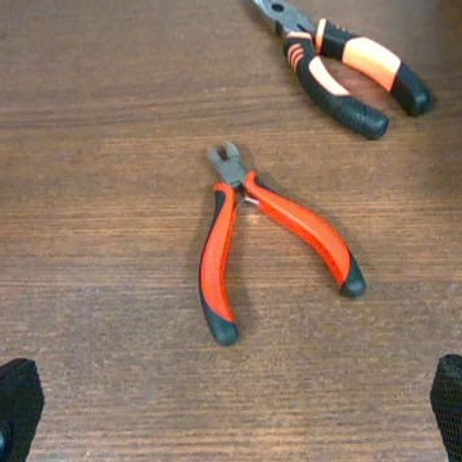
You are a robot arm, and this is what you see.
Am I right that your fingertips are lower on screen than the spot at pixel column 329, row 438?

No.

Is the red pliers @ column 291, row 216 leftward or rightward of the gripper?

My answer: right.

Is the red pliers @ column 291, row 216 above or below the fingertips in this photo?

The red pliers @ column 291, row 216 appears above the fingertips in the photo.

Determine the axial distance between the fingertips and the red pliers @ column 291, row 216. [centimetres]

The red pliers @ column 291, row 216: 11.5 centimetres.

